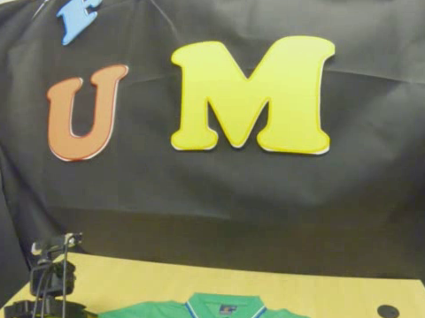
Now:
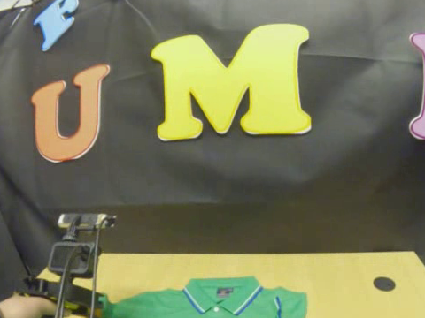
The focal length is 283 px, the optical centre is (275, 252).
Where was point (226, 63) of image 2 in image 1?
[247, 73]
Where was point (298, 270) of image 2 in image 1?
[304, 293]
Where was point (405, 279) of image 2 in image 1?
[409, 308]
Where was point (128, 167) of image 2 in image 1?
[139, 174]
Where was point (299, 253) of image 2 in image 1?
[305, 274]
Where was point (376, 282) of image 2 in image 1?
[380, 309]
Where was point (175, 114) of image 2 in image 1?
[191, 123]
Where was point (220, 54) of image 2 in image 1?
[242, 63]
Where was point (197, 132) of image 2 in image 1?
[212, 143]
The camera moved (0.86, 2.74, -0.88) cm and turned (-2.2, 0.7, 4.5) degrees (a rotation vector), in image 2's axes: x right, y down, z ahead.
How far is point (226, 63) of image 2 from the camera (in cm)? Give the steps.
Same point in image 1: (247, 73)
Lens distortion: too large to triangulate
Depth ≈ 46.8 cm
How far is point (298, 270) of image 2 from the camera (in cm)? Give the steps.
Same point in image 1: (304, 293)
Lens distortion: too large to triangulate
Depth ≈ 69.8 cm
